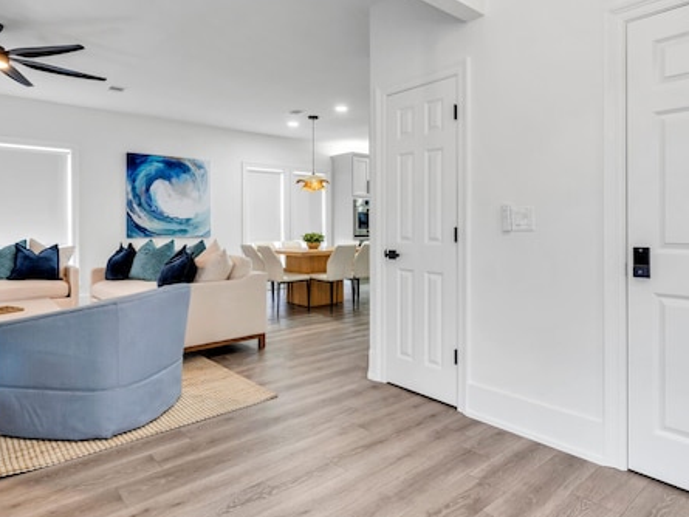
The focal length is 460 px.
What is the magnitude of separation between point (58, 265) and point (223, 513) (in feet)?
14.5

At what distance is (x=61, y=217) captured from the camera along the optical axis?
6.70 meters

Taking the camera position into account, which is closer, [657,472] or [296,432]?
[657,472]

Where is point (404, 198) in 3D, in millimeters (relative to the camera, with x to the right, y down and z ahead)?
(424, -419, 3137)

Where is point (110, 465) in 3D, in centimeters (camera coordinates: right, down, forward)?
(-111, 98, 241)

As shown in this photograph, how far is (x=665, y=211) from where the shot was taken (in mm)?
1931

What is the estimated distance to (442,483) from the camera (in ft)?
6.95

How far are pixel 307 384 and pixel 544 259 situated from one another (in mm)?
1901

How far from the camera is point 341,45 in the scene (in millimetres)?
4115

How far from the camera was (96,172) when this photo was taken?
22.3 ft

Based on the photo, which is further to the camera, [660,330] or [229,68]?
[229,68]

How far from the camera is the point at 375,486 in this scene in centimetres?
212

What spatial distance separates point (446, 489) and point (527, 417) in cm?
71

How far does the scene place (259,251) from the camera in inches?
250

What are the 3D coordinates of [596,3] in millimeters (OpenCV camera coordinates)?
(1227, -1237, 2050)

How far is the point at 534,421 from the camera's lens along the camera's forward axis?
8.10 feet

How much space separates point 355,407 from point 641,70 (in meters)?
2.43

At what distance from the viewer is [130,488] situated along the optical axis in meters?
2.20

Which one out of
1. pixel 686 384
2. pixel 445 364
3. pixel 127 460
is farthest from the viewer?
pixel 445 364

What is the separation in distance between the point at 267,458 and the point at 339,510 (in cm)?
57

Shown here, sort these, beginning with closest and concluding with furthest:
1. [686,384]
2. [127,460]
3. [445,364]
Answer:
[686,384] < [127,460] < [445,364]

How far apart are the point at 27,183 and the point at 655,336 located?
7262mm

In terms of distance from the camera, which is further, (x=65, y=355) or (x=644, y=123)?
(x=65, y=355)
